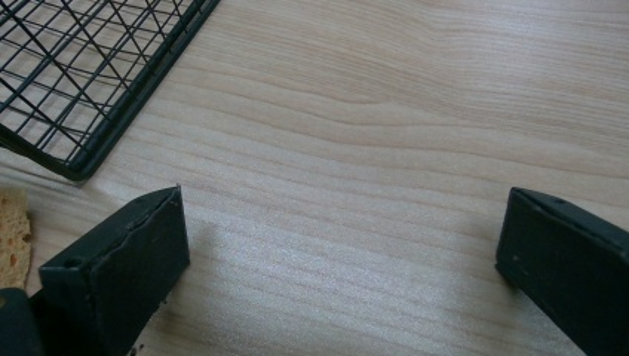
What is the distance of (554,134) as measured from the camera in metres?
0.115

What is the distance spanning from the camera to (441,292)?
9.1cm

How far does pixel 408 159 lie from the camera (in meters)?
0.111

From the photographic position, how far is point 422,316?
89 millimetres

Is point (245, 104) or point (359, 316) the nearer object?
point (359, 316)

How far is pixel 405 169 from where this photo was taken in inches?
4.28

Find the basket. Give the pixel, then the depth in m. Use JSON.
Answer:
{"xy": [89, 82], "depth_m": 0.104}

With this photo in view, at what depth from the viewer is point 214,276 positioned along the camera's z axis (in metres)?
0.094

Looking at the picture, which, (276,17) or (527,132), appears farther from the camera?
(276,17)

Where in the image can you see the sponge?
(14,235)

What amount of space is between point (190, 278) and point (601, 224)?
10.0cm

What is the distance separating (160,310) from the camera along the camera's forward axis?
90 millimetres

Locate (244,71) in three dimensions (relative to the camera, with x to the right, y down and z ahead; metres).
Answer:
(-0.028, -0.042, 0.129)

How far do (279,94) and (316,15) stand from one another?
4.8cm

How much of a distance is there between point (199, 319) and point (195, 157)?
0.171 ft

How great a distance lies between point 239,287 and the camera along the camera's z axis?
0.092m

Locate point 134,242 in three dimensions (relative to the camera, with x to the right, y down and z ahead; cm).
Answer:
(-3.4, 1.2, 6.1)

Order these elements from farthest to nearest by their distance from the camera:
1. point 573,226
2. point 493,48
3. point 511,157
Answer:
point 493,48
point 511,157
point 573,226

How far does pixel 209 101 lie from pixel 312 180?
5.1 cm
